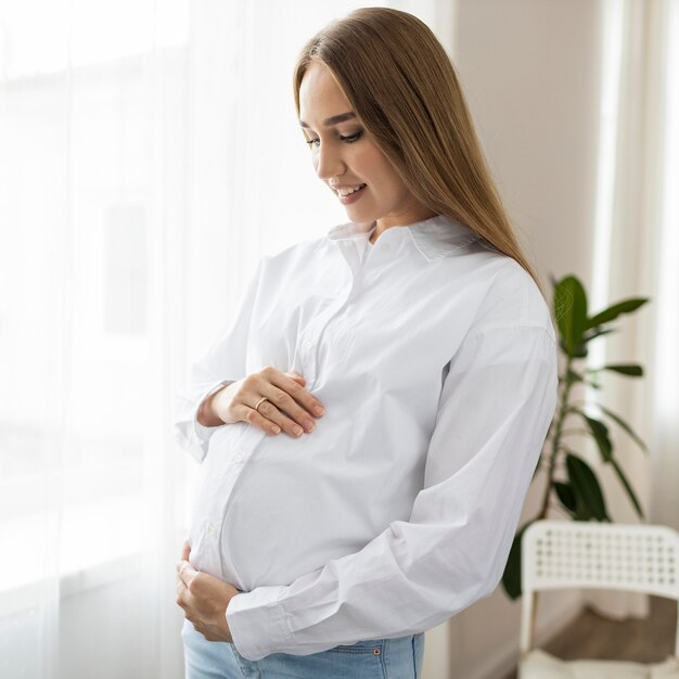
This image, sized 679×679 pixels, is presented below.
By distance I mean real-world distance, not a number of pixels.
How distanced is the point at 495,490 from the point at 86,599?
0.87 m

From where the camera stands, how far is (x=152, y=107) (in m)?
1.50

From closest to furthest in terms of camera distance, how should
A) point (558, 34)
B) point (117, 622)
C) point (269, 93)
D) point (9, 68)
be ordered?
point (9, 68) → point (117, 622) → point (269, 93) → point (558, 34)

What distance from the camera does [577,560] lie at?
6.79 feet

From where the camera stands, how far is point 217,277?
1.71 metres

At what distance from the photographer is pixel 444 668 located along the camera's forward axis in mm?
2107

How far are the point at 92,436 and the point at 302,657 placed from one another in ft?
1.98

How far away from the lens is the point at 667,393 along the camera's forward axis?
411cm

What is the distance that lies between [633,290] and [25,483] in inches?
111

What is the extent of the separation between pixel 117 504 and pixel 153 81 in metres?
0.80

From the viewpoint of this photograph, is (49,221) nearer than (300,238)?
Yes

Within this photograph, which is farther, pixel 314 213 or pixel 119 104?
pixel 314 213

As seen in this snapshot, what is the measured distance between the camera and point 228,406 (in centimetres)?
119

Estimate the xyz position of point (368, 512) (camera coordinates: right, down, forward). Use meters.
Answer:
(0.04, 0.23, 1.08)

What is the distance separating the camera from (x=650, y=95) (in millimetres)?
3426

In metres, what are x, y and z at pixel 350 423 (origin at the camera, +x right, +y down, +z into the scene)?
(0.02, 0.11, 1.09)

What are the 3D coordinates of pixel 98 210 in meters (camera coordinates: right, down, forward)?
(-0.44, -0.23, 1.46)

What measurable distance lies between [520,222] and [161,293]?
4.65 ft

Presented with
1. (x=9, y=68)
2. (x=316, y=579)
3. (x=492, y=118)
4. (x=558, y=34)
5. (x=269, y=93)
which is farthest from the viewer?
(x=558, y=34)

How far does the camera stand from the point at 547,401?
1055 millimetres

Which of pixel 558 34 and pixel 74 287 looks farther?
pixel 558 34

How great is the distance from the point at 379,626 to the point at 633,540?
1269 millimetres

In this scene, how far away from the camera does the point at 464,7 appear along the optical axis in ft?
7.14
